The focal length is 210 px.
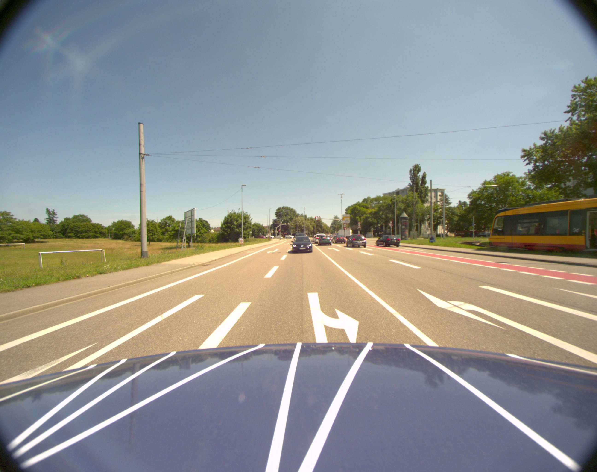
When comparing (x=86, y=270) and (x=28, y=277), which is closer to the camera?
(x=28, y=277)

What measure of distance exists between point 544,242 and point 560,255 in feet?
5.73

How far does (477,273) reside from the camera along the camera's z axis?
26.3ft

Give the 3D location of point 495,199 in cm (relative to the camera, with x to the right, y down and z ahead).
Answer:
(6091, -1219, 6517)

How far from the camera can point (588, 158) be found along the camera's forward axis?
21021 millimetres

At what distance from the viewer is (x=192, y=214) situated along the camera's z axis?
113 feet

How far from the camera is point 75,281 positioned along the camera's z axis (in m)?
7.97

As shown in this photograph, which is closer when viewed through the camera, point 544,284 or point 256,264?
point 544,284

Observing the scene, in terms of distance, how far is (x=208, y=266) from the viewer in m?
12.8

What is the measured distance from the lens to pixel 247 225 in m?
67.0

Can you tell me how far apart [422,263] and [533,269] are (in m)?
4.23

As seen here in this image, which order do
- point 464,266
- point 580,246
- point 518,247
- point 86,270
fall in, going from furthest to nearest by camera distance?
point 518,247
point 580,246
point 86,270
point 464,266

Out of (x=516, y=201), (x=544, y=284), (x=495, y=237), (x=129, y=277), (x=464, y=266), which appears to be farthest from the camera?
(x=516, y=201)

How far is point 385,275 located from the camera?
26.7 feet

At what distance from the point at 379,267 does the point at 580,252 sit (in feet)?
42.6

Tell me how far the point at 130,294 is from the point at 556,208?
2307 centimetres

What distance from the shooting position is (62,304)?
5503mm

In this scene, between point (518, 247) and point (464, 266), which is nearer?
point (464, 266)

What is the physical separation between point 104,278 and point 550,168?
124 feet

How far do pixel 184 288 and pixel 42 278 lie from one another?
7179 mm

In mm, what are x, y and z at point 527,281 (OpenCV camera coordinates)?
(7203, 1360, 6628)

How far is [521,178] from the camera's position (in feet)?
193

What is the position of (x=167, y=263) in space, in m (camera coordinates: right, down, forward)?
(-8.34, 1.60, 13.19)
